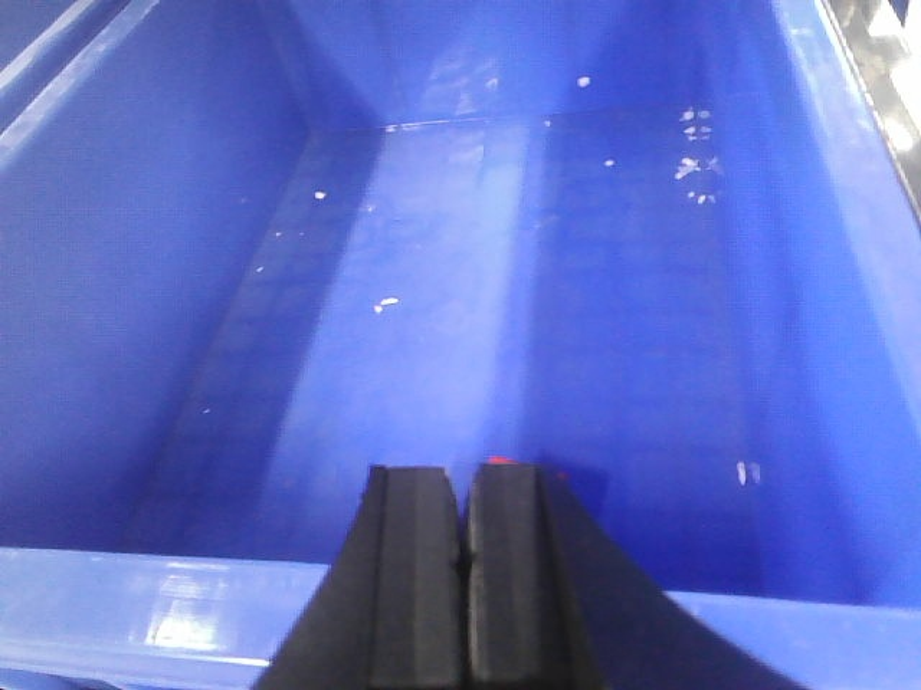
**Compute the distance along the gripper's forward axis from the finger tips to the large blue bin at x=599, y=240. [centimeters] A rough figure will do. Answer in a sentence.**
The gripper's remaining advance to be level with the large blue bin at x=599, y=240 is 35 cm.

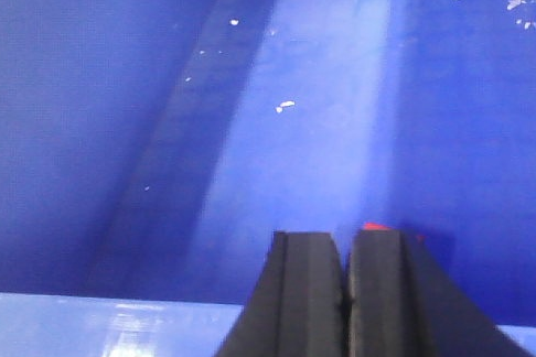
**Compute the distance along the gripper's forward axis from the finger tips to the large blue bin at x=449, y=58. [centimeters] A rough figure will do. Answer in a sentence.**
The gripper's remaining advance to be level with the large blue bin at x=449, y=58 is 34 cm.

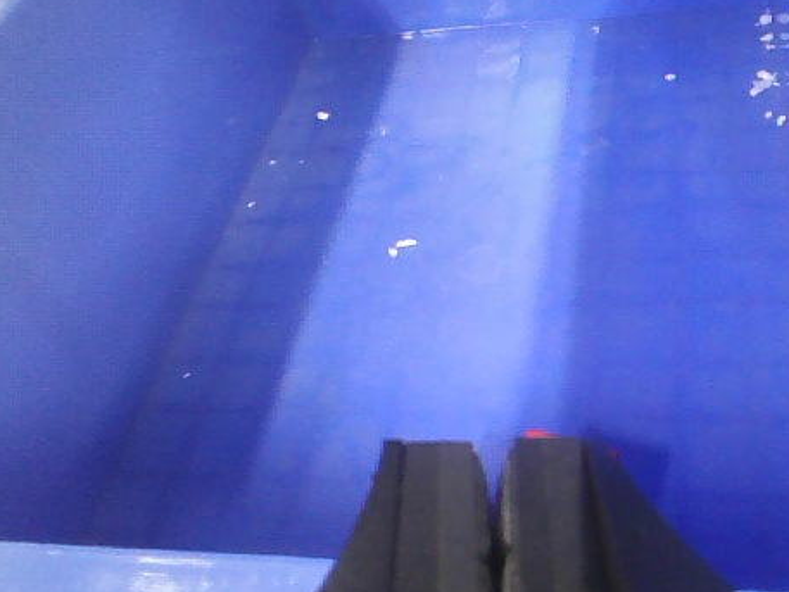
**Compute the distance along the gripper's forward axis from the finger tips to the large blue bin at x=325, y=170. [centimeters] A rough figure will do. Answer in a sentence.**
The gripper's remaining advance to be level with the large blue bin at x=325, y=170 is 40 cm.

